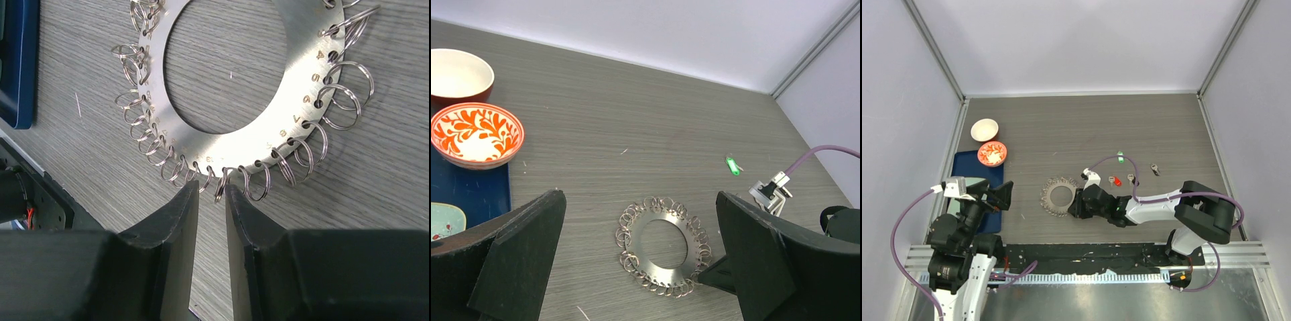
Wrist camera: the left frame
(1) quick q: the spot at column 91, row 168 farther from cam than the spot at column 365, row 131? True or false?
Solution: true
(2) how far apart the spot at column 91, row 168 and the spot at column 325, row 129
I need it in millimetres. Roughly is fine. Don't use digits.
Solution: two hundred eleven millimetres
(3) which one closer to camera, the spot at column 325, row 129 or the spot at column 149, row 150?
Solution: the spot at column 325, row 129
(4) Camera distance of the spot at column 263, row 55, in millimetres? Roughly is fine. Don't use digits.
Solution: one hundred forty-two millimetres
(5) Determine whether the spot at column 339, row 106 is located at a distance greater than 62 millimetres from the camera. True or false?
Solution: true
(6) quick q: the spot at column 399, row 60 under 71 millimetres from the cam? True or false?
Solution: false
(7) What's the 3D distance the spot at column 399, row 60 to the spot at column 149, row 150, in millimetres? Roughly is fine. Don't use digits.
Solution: one hundred sixty-two millimetres
